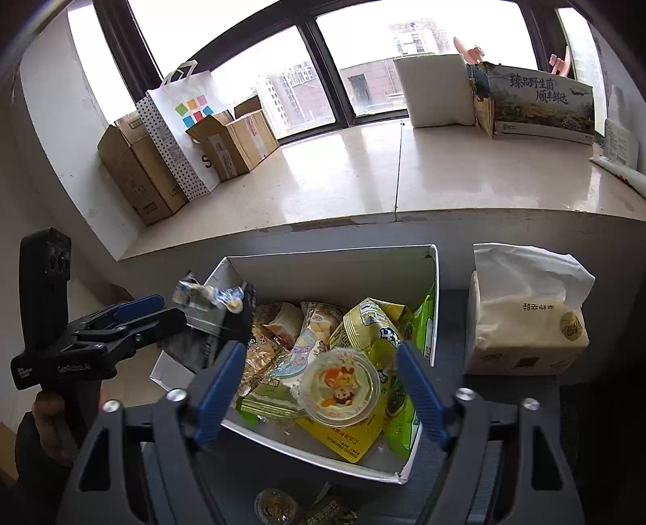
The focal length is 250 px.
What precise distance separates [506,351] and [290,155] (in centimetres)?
65.0

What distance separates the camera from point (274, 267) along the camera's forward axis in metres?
0.32

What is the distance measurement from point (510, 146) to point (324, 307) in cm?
43.4

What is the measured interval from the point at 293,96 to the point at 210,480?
0.99 m

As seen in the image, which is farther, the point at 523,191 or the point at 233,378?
the point at 523,191

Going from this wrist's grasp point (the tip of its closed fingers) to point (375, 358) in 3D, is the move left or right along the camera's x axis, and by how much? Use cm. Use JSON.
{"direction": "right", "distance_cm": 4.6}

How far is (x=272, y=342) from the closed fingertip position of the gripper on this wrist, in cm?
19.8

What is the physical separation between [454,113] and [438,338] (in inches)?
19.39

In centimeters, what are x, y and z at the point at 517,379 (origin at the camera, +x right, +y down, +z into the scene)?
(22.3, 11.2, 19.4)

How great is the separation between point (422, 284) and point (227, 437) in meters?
0.32

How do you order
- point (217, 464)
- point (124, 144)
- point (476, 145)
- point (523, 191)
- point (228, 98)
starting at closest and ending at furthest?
point (523, 191), point (217, 464), point (476, 145), point (124, 144), point (228, 98)

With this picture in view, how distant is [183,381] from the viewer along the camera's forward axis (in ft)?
0.89

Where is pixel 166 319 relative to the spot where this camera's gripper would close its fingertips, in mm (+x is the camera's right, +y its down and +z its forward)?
(-106, -9, 18)

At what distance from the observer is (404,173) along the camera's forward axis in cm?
32.4

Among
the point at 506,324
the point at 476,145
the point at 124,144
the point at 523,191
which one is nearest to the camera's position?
the point at 506,324

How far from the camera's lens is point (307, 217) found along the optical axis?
324mm

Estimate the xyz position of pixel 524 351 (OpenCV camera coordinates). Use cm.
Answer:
(18.8, 6.6, 16.1)

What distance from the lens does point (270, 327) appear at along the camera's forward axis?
324mm

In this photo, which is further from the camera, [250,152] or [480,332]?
[250,152]

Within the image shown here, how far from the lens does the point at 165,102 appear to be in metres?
0.48

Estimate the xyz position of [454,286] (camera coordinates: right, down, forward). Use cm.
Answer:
(18.9, 1.0, 31.1)

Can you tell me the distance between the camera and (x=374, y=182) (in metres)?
0.34

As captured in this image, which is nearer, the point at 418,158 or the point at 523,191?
the point at 523,191

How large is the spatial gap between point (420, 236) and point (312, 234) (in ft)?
0.46

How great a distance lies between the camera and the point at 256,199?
1.488 ft

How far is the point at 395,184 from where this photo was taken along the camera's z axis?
0.31 meters

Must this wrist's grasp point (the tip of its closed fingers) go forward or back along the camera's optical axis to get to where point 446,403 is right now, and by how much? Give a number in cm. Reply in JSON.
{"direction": "back", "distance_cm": 6.2}
